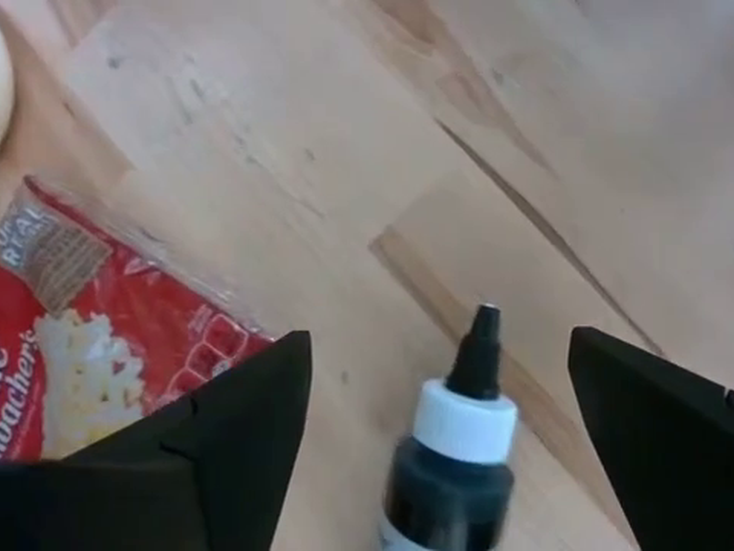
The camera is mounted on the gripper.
### Measure the small dark bottle @ <450, 461> to the surface at <266, 375>, straight line. (Unit: metres)
0.066 metres

### The small dark bottle @ <450, 461> is less than 0.17 metres from camera, true? Reply YES or NO.
YES

### Can you tell how far the surface at <346, 368> is from the camera, in metres?
0.165 metres

### How far away does the surface at <364, 71> sit from the point where this was shot, in metres?
0.162 metres

### Depth to the surface at <266, 375>, please. (Unit: metres)
0.082 metres

### What's the front-to-back distance from the surface at <240, 473> to the surface at <295, 276>, relative to the camera, in metres?
0.098 metres

### quick check: the surface at <272, 518> or the surface at <447, 224> closer to cam?
The surface at <272, 518>

### How far does the surface at <346, 368> sit from the surface at <364, 71>, in metres?
0.097 metres

